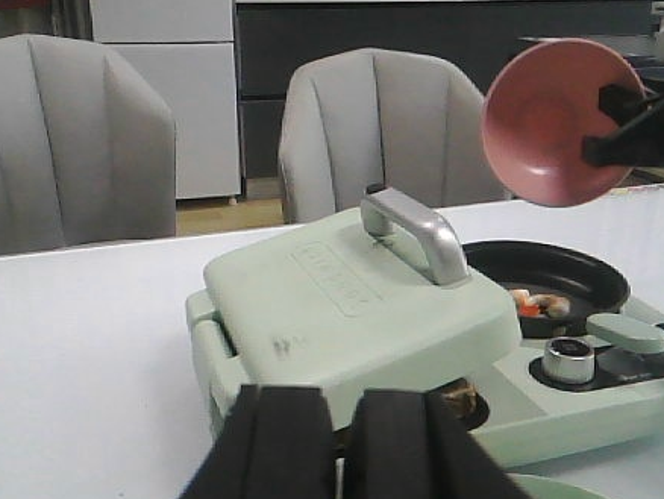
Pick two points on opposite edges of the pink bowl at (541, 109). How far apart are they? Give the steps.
True span ≈ 13.0 cm
Edges: (546, 205), (572, 39)
Span in pixels = √((572 - 546)² + (205 - 39)²) = 168 px
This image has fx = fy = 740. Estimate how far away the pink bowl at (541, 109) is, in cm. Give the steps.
Depth = focal length × true span / span in pixels = 740 × 13.0 / 168 = 57.3 cm
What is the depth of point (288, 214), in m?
1.378
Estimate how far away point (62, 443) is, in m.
0.538
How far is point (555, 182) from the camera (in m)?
0.618
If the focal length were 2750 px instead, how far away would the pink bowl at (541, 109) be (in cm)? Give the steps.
Depth = focal length × true span / span in pixels = 2750 × 13.0 / 168 = 212.8 cm
